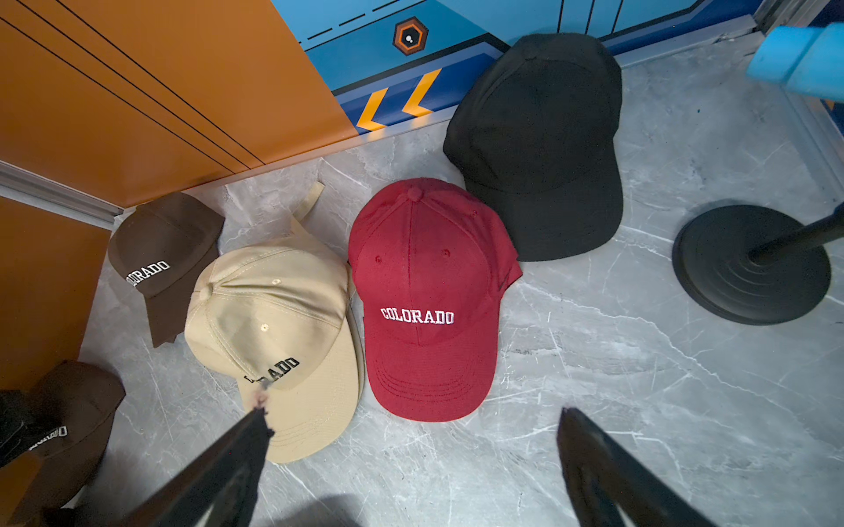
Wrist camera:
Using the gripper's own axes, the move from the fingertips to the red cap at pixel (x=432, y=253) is 1.7cm to the right, 3.6cm down and 19.3cm forward.
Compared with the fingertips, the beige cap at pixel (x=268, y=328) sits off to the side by 16.7cm to the left.
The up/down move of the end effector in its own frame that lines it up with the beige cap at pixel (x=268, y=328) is 13.0cm down.
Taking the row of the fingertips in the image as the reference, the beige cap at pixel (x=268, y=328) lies above it.
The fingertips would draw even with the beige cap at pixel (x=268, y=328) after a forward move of 20.4cm.
